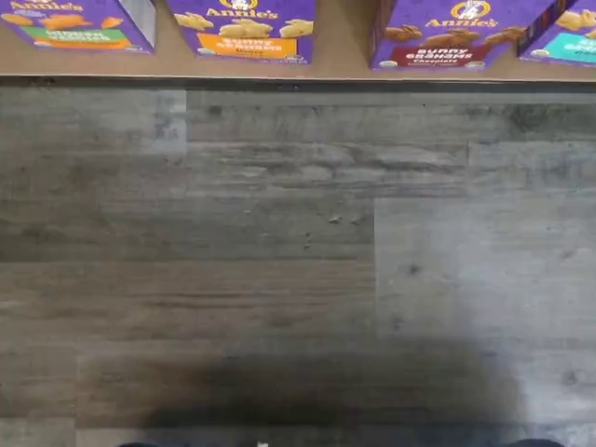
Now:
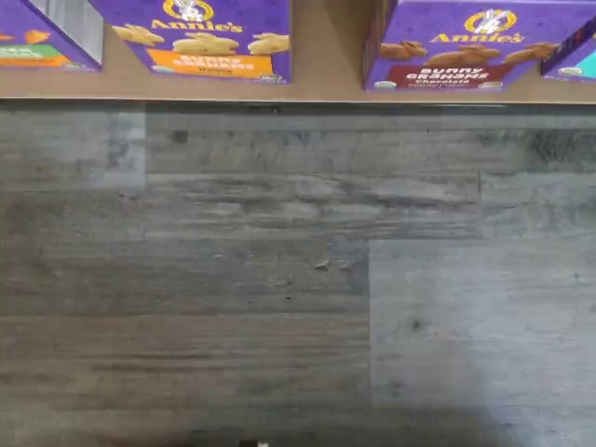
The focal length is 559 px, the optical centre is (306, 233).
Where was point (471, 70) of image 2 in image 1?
[458, 50]
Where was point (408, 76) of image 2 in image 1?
[407, 56]
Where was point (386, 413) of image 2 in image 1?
[388, 343]
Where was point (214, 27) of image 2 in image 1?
[256, 14]
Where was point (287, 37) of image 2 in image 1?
[312, 22]
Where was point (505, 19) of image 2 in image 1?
[481, 7]
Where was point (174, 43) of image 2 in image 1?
[221, 28]
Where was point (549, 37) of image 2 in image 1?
[518, 22]
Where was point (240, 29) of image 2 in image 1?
[276, 16]
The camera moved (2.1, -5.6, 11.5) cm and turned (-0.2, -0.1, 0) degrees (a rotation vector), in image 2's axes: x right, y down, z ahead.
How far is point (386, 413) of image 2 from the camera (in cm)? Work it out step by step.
In image 1: (388, 343)
Lens distortion: small
Without the rotation = (388, 343) rotated by (0.2, 0.1, 0) degrees = (389, 341)
Disparity in y = 341 - 413 = -72 px
Pixels from centre = 341 - 233 = 108 px
Depth = (focal length * move down - pixels from centre * move ahead) / disparity = (559 * (-5.6) - 108 * 11.5) / (-72) = (-3130.4 - 1242) / (-72) = -4372.4 / (-72) = 60.7 cm
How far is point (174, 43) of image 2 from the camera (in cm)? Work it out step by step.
In image 1: (221, 28)
Lens distortion: small
Without the rotation = (221, 28) rotated by (0.2, 0.1, 0) degrees = (222, 26)
Disparity in x = 222 - 174 = 48 px
Pixels from centre = 222 - 306 = -84 px
Depth = (focal length * move right - pixels from centre * move ahead) / disparity = (559 * 2.1 - (-84) * 11.5) / 48 = (1173.9 - (-966)) / 48 = 2139.9 / 48 = 44.6 cm
